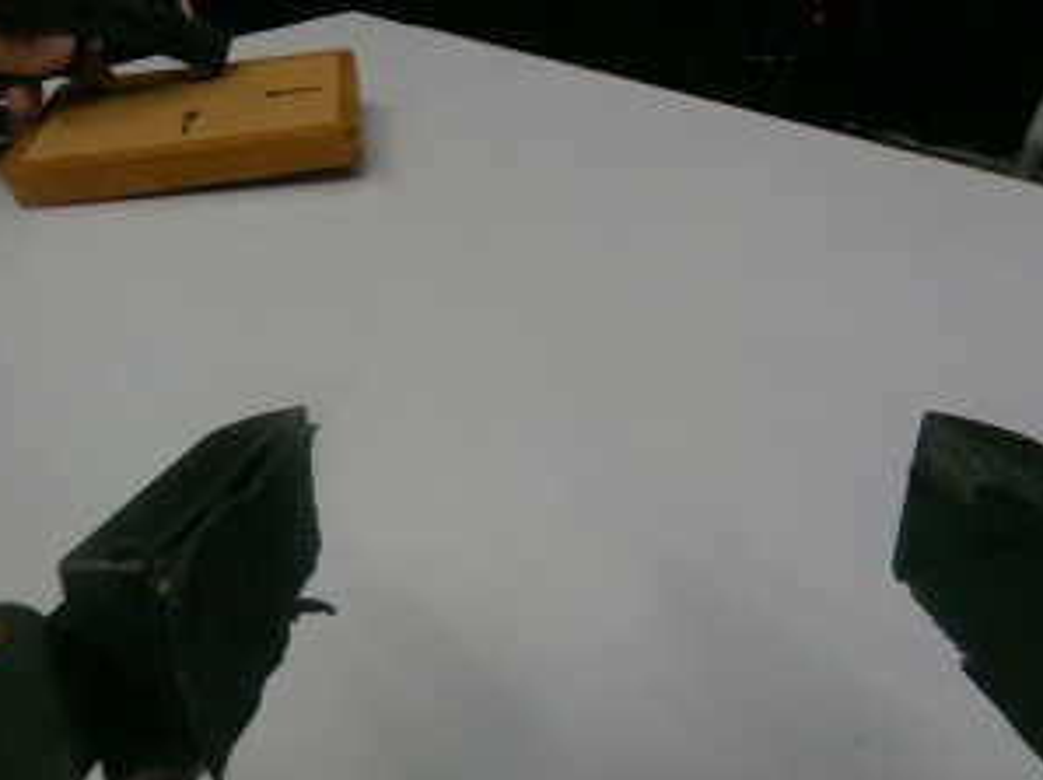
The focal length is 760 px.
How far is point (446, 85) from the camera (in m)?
0.514
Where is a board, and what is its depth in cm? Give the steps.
Pixel: (190, 134)
Edges: (5, 151), (359, 107)
Size in pixels = sqrt((359 - 5)^2 + (151 - 107)^2) = 357 px
Real size: about 17.5 cm
Distance from the camera = focal length * real size / size in pixels = 760 * 17.5 / 357 = 37.3 cm
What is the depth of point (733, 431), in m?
0.246
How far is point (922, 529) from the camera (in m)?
0.088
